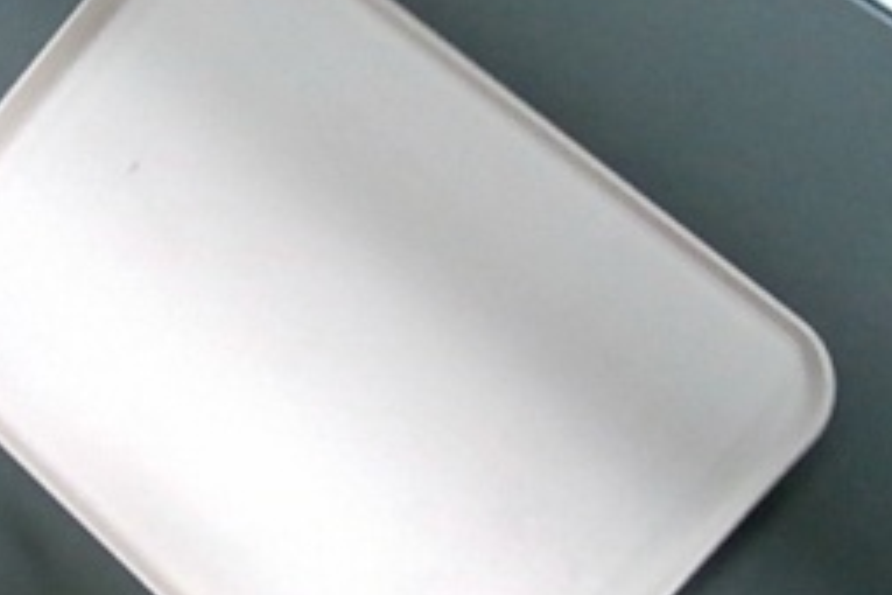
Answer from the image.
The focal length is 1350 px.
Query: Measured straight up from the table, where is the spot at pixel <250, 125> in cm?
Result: 0.0
